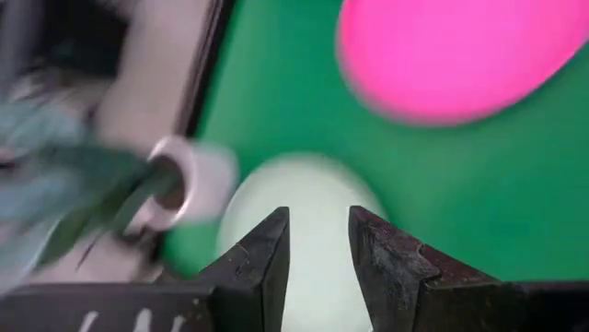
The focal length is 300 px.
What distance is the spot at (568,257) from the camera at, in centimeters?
22.0
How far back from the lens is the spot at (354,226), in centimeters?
10.5
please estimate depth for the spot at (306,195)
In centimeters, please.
33.1
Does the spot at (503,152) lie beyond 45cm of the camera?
No.
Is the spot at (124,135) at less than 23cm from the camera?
No.
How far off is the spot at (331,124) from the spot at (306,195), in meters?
0.083
